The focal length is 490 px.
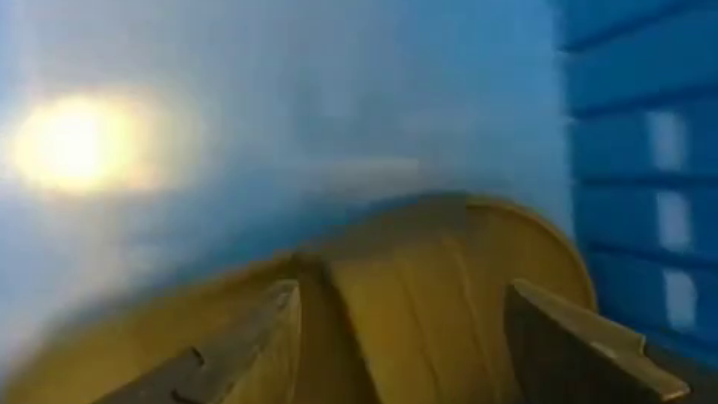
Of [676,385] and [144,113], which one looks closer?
[676,385]

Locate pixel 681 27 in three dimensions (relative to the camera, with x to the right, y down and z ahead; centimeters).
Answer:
(11.3, -6.1, 17.1)

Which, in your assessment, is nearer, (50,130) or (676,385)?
(676,385)

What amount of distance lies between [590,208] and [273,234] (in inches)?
5.73

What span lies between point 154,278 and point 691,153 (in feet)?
0.68

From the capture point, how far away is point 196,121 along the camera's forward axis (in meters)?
0.20

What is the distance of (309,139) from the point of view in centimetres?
21.2

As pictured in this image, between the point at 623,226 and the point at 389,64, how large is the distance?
12.4cm

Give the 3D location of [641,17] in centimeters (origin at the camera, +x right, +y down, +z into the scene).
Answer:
(10.9, -7.1, 18.8)

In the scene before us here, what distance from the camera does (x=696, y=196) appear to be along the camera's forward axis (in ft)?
0.57

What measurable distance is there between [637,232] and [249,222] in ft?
0.53

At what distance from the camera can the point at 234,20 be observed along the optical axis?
0.20 metres

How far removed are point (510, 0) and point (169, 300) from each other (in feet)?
0.67

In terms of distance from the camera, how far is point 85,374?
17.8 cm

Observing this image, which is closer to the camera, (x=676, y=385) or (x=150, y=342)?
(x=676, y=385)

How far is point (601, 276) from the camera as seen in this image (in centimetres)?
22.4

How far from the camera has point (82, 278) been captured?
0.19 m

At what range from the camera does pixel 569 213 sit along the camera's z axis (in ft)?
0.79

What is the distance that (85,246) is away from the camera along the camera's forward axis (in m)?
0.19

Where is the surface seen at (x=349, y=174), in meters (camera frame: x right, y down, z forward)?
(-0.004, -0.012, 0.216)
